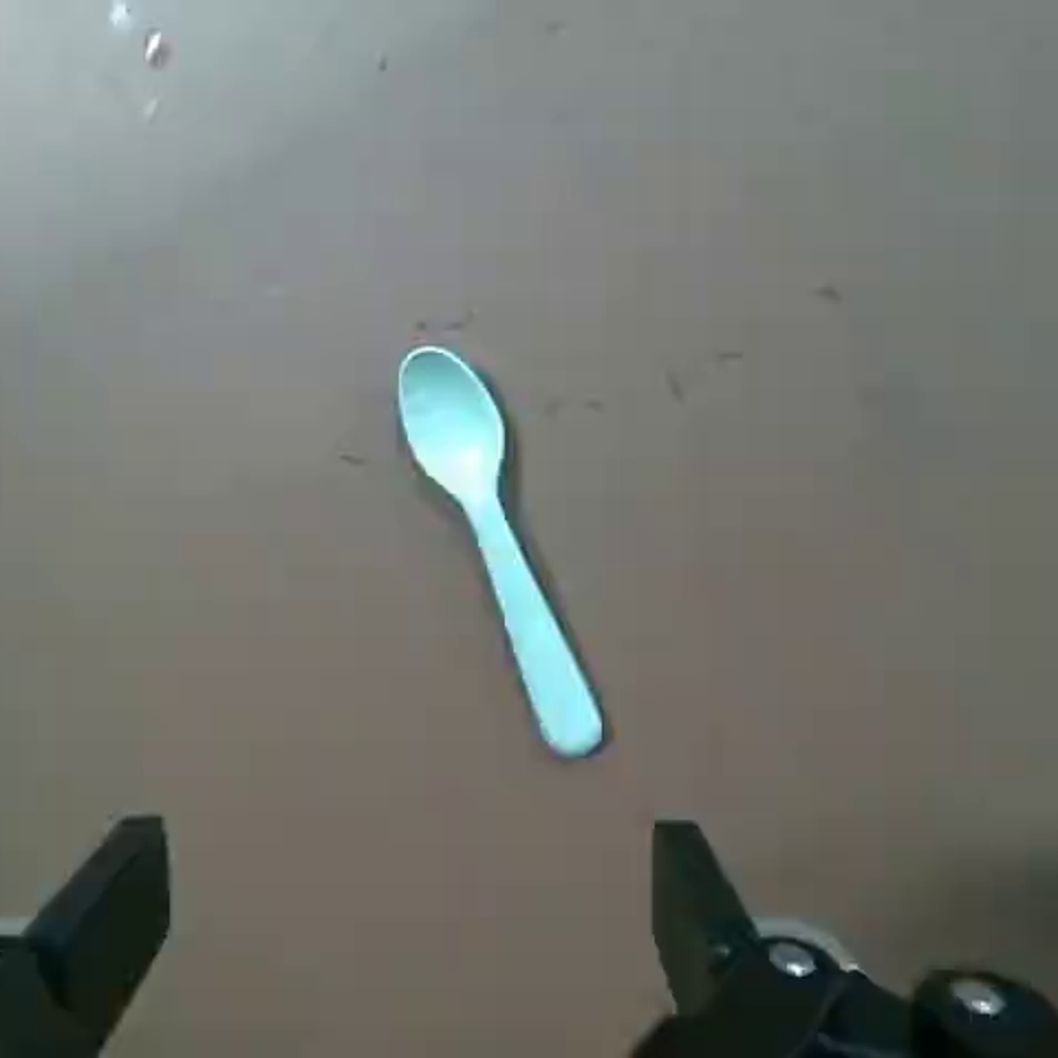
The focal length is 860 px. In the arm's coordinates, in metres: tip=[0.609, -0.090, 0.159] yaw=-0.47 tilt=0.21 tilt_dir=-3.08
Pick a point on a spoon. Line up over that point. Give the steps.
Spoon: at (452, 424)
Going straight down, the gripper lands at: (516, 595)
Gap right in the picture ≈ -0.021 m
Gap up in the picture ≈ 0.060 m
Picture right, in the arm's axes = (cos(yaw), sin(yaw)) = (cos(-0.47), sin(-0.47)) = (0.892, -0.453)
Picture up, in the arm's axes = (-sin(yaw), cos(yaw)) = (0.453, 0.892)
Move = gap right × picture right + gap up × picture up = -0.021 × (0.892, -0.453) + 0.060 × (0.453, 0.892) = (0.008, 0.063) m
Goal = tip + move = (0.609, -0.090) + (0.008, 0.063) = (0.617, -0.027) m
Distance to move = √(0.008² + 0.063²) = 0.064 m
Lined up already (within 0.02 m)? 0.064 ≥ 0.02, so no
